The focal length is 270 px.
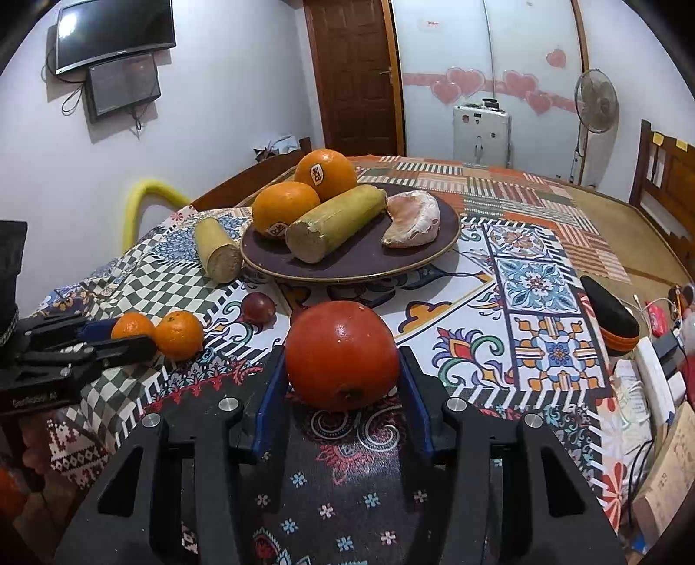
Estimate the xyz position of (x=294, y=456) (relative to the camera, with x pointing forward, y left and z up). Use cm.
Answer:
(10.4, 2.0, -7.6)

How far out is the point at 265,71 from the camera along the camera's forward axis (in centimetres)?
162.1

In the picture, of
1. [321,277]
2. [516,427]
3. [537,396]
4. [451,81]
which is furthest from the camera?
[451,81]

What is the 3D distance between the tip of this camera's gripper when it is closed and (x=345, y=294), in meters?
0.069

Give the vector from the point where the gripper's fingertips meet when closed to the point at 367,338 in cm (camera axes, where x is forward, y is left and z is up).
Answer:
(-2.7, -0.9, 1.7)

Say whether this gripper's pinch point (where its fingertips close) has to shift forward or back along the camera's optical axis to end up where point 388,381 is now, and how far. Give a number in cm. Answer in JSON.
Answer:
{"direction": "back", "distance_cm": 2.5}

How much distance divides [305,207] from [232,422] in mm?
185

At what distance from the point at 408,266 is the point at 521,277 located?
105 millimetres

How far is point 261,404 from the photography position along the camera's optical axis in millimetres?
78

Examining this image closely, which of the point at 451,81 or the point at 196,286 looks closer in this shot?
the point at 196,286

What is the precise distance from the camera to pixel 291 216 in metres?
0.215

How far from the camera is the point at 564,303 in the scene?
0.490 ft

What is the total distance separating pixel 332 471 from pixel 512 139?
222.3 centimetres

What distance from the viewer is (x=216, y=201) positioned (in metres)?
0.821

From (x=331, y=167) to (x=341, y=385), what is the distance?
20.9 cm

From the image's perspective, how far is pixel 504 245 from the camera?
0.711 ft

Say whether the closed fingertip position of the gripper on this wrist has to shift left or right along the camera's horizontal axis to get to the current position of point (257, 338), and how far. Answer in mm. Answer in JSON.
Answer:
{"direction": "left", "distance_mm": 54}

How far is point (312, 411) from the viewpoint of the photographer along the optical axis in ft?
0.397

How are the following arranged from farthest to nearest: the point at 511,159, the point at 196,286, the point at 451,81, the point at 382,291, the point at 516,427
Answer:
the point at 511,159 > the point at 451,81 > the point at 196,286 > the point at 382,291 > the point at 516,427

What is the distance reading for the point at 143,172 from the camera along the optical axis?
1.003 meters

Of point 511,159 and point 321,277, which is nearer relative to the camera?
point 321,277

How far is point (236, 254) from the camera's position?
8.52 inches

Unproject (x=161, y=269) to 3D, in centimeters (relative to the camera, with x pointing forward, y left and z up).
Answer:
(26.8, 21.0, 2.2)

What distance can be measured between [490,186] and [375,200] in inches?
33.49

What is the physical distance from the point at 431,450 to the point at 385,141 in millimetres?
2821

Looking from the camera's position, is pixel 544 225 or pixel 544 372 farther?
pixel 544 225

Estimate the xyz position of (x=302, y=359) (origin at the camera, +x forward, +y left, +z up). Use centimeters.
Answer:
(10.2, 1.4, -2.8)
